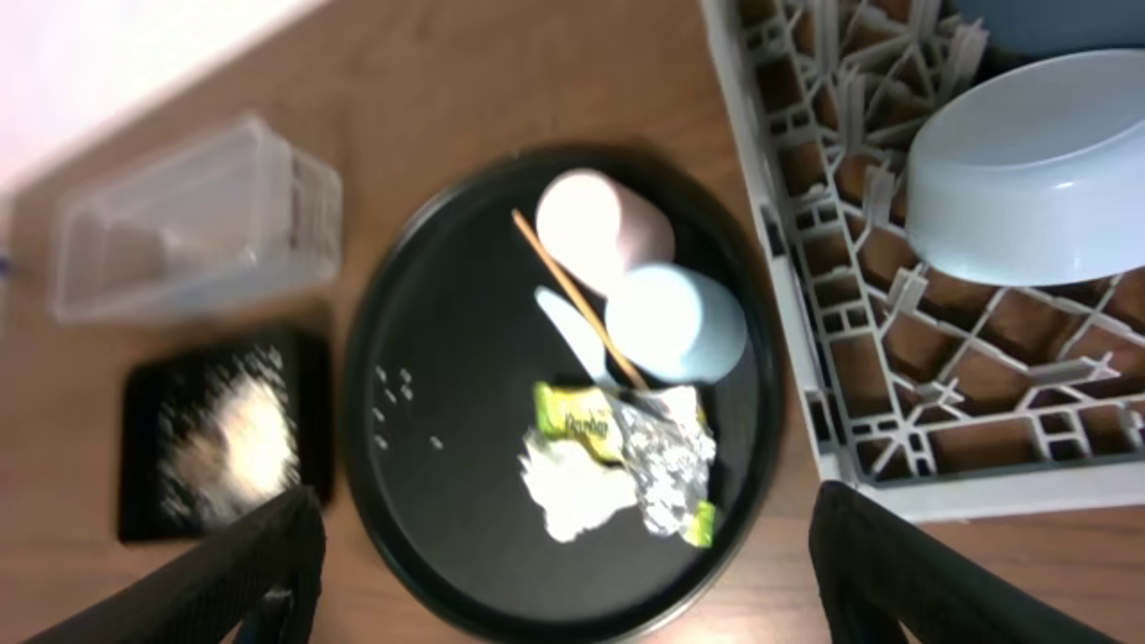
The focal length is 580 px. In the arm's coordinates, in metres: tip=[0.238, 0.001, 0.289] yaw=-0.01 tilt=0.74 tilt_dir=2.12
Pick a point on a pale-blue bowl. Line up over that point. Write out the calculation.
Pale-blue bowl: at (1036, 170)
Going straight down, the gripper lands at: (777, 455)
Gap right in the picture ≈ 0.118 m
Gap up in the picture ≈ 0.119 m
Picture right, in the arm's axes = (cos(yaw), sin(yaw)) = (cos(-0.01), sin(-0.01)) = (1.000, -0.010)
Picture up, in the arm's axes = (-sin(yaw), cos(yaw)) = (0.010, 1.000)
Move = gap right × picture right + gap up × picture up = 0.118 × (1.000, -0.010) + 0.119 × (0.010, 1.000) = (0.119, 0.118) m
Goal = tip + move = (0.238, 0.001) + (0.119, 0.118) = (0.357, 0.119) m
Distance to move = √(0.119² + 0.118²) = 0.168 m
Lined up before the move (within 0.02 m)? 0.168 ≥ 0.02, so no
